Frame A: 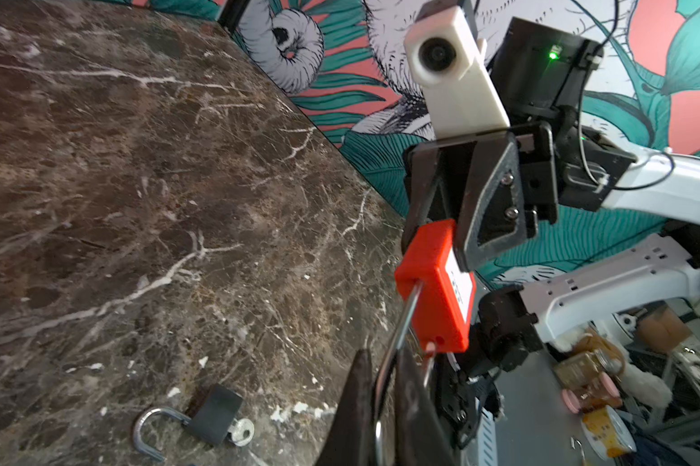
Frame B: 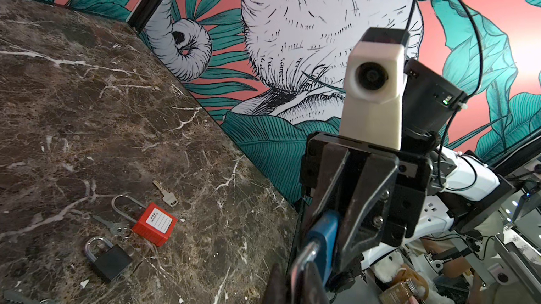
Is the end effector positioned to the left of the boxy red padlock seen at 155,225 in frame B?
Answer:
no
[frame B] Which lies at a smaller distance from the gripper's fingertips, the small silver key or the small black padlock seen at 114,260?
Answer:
the small black padlock
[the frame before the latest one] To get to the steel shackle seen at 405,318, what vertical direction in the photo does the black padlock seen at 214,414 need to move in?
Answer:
up
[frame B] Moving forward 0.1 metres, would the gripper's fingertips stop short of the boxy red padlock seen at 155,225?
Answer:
yes
